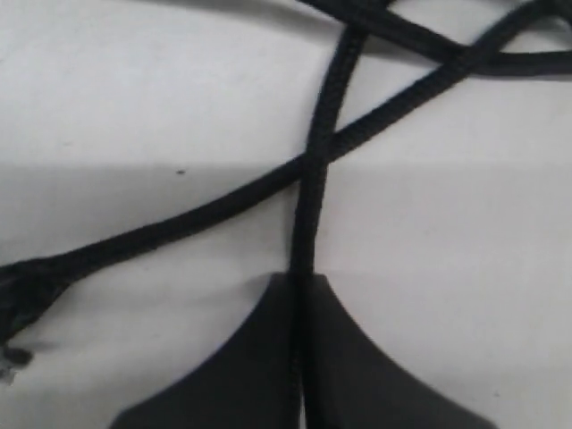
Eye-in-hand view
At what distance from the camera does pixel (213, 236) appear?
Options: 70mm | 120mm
120mm
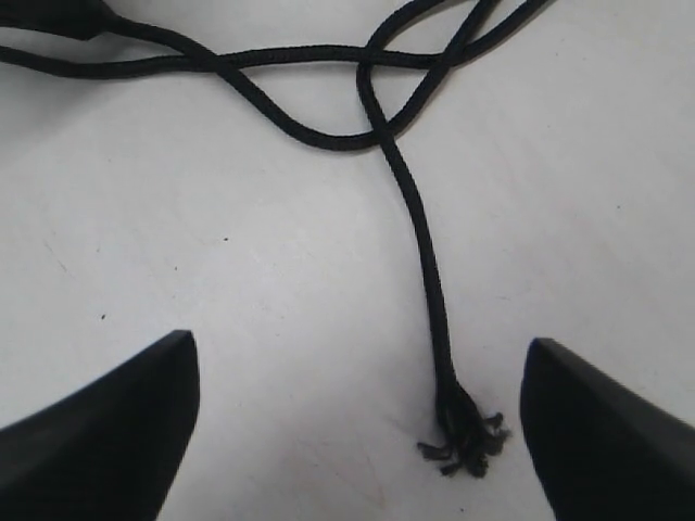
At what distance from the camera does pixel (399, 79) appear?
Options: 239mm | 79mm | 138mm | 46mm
239mm
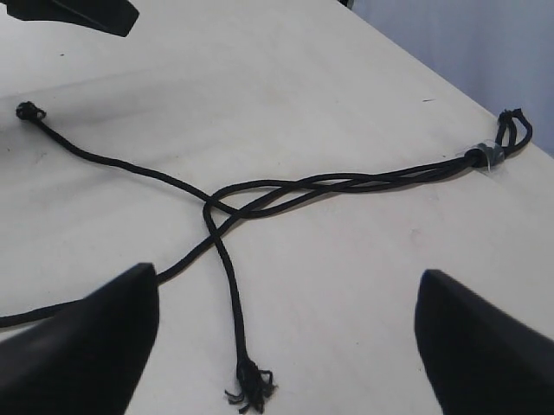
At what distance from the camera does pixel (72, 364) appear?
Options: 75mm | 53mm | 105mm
75mm
